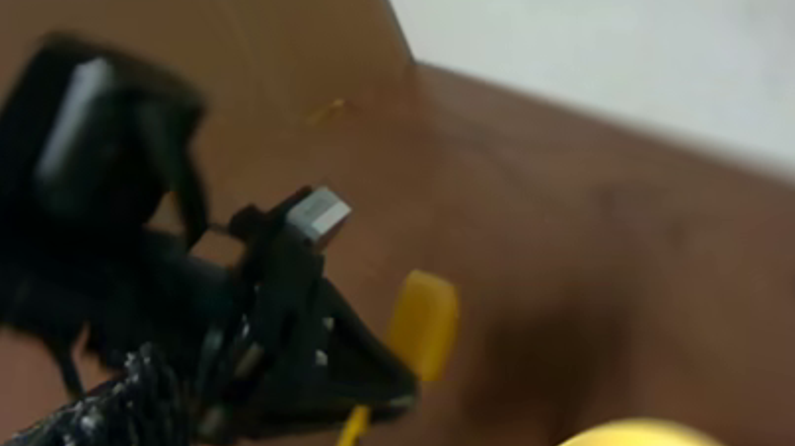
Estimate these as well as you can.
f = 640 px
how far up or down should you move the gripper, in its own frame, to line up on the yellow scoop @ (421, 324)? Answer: down: 15.1 cm
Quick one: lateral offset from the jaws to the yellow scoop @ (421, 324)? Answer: left: 3.3 cm
